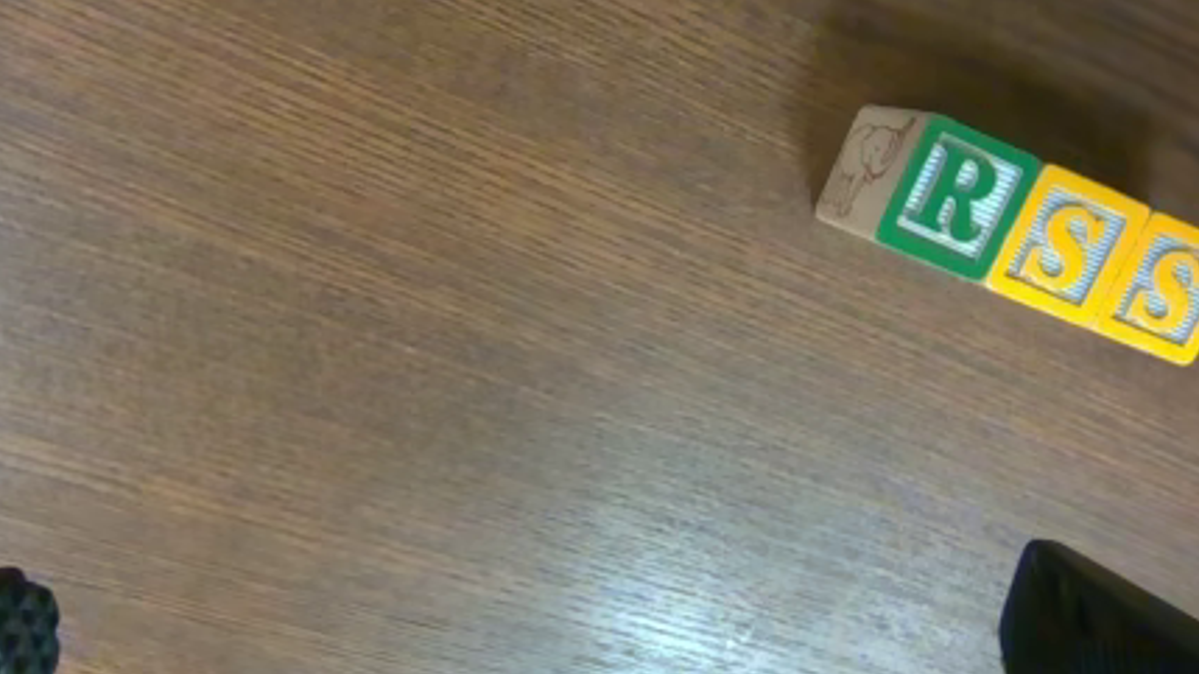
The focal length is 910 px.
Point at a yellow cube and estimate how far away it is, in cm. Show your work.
Position in the image: (1080, 222)
Opposite edges: (1038, 310), (1100, 185)
Size in the image = √((1100 − 1038)² + (310 − 185)²) = 140 px
Real size ≈ 3.1 cm
Distance from the camera = focal length × real size / size in the image = 910 × 3.1 / 140 = 20.1 cm
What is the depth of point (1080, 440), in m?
0.255
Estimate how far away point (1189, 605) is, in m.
0.274
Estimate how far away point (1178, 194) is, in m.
0.239
